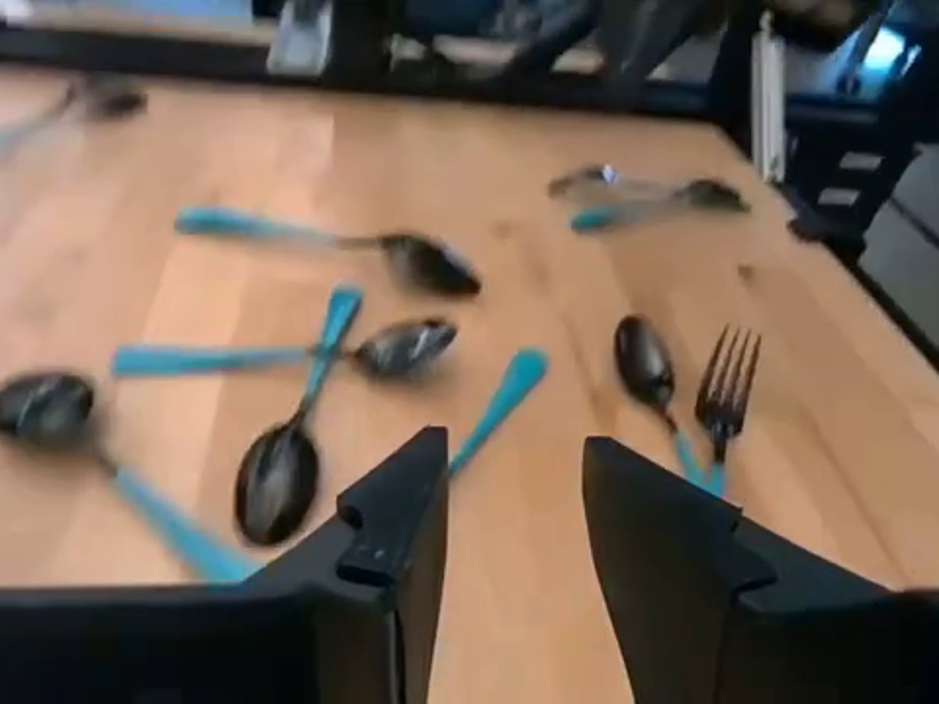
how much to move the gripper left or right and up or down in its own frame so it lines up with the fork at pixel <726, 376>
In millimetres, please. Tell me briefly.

It's 137 millimetres right and 77 millimetres down.

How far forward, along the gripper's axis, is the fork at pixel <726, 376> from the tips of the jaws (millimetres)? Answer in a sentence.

Only counting the approach direction, the fork at pixel <726, 376> is forward of the fingertip plane by 239 millimetres.

